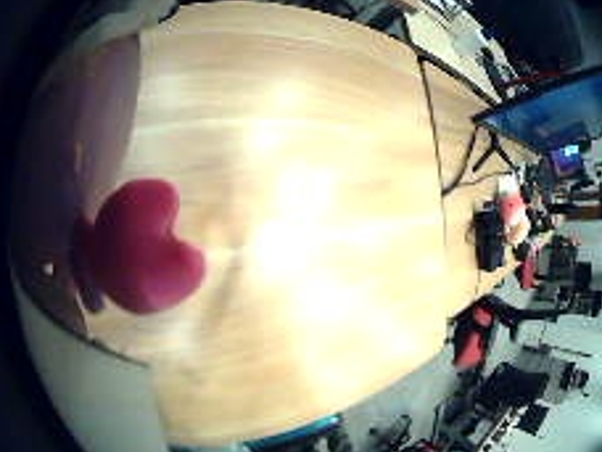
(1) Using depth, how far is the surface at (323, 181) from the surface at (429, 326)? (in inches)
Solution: Roughly 14.6 in.
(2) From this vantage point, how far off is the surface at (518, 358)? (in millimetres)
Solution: Roughly 1816 mm.
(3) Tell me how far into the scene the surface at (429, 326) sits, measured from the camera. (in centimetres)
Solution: Roughly 33.4 cm.
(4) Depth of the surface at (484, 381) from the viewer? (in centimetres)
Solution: Roughly 125.5 cm.
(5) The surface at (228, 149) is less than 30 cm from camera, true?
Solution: Yes.
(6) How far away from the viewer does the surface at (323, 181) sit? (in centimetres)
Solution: Roughly 27.6 cm.
